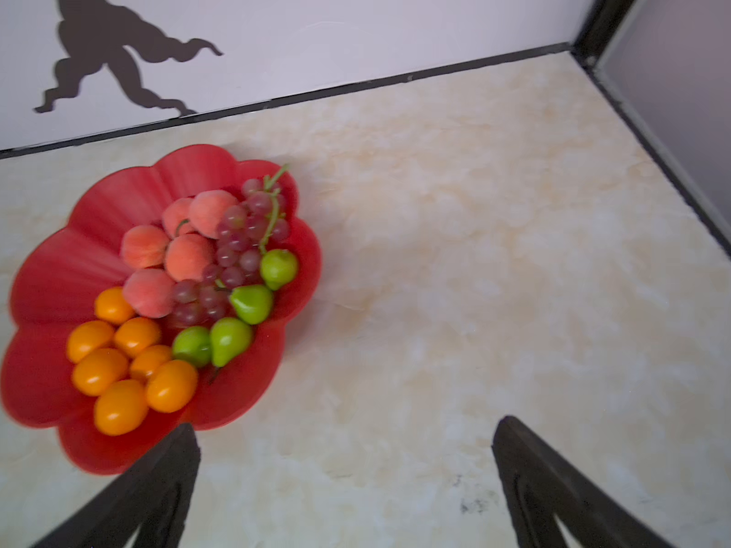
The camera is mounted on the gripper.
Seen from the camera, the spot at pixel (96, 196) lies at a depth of 27.3 cm.
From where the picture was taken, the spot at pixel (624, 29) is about 39.9 cm away.
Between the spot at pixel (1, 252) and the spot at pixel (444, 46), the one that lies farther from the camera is the spot at pixel (444, 46).
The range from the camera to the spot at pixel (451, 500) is 21.9 cm.
